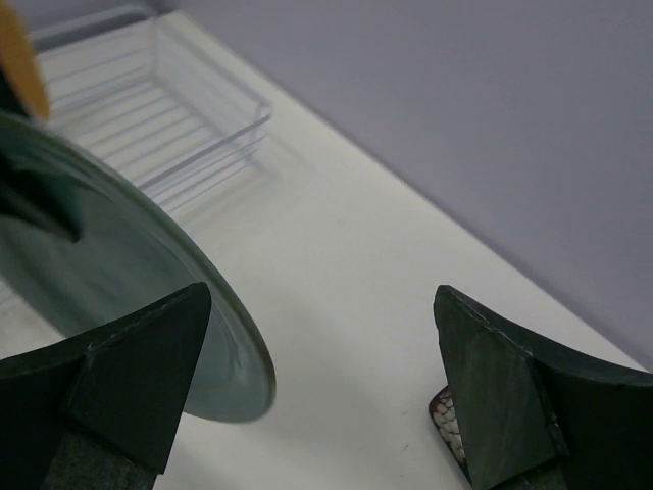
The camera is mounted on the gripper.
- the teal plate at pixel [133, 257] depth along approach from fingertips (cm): 4.6
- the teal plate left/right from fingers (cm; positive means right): -10.1
